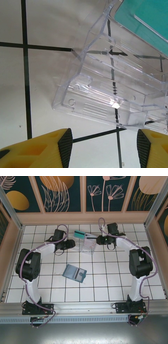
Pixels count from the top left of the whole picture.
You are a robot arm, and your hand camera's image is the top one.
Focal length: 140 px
Lining up the fingers on the teal-green card @ (166,24) means moving them 4.9 cm to the right and 6.7 cm up.
Only counting the approach direction, the teal-green card @ (166,24) is forward of the fingertip plane by 5.0 cm.
